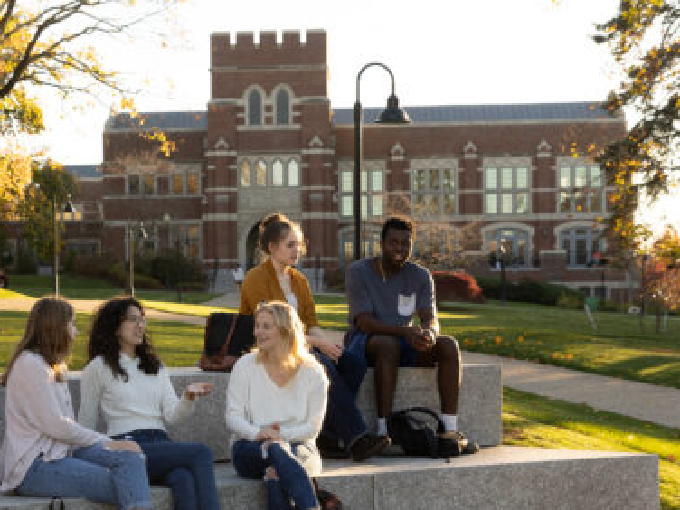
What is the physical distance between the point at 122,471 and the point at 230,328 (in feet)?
8.57

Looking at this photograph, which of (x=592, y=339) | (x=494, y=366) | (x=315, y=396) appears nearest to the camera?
(x=315, y=396)

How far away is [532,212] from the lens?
7877 cm

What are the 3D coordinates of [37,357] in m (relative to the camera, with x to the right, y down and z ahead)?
(-1.51, 0.51, 7.14)

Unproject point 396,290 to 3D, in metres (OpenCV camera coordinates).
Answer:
(0.36, 0.23, 9.70)

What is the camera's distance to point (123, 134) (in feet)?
248

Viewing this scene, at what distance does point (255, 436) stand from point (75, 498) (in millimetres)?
1224

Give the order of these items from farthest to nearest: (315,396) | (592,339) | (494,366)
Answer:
(592,339), (494,366), (315,396)

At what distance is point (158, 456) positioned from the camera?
7.23 m

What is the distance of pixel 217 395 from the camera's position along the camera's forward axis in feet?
29.3

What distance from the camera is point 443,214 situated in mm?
77605

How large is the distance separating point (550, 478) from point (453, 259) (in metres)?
63.0

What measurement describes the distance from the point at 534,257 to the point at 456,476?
70674 millimetres

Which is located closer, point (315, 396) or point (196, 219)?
point (315, 396)

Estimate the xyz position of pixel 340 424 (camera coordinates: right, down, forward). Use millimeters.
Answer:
(1, 1067, 9206)

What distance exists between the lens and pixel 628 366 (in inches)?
874

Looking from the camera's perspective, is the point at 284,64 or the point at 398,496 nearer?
the point at 398,496

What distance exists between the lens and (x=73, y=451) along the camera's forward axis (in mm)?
7125

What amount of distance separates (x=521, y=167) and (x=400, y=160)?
641cm

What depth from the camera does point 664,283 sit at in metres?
47.7

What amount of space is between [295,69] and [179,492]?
6706cm

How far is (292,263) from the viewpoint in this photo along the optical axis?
9309mm
